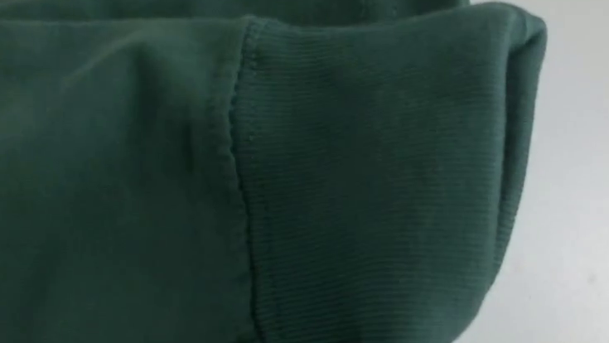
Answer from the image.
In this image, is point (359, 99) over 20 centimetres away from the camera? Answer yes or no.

No

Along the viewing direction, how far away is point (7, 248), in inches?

5.8 inches from the camera.

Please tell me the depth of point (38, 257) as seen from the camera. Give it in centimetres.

I'd estimate 14.8 centimetres.

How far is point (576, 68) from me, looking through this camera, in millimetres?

Maybe 186 millimetres.

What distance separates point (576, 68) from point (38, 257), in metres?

Around 0.132 metres, point to point.

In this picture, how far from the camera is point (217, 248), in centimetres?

Somewhere near 14.0 centimetres.

